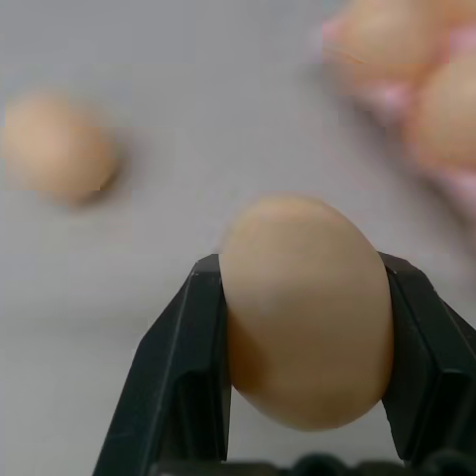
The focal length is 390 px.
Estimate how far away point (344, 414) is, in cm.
7.3
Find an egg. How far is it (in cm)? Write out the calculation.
Location: (303, 277)
Edge pixels: (297, 195), (318, 429)
Size in pixels = √((318 - 297)² + (429 - 195)²) = 235 px
Real size ≈ 4.5 cm
Depth = focal length × real size / size in pixels = 390 × 4.5 / 235 = 7.5 cm
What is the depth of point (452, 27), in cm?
15.6
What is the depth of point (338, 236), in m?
0.074
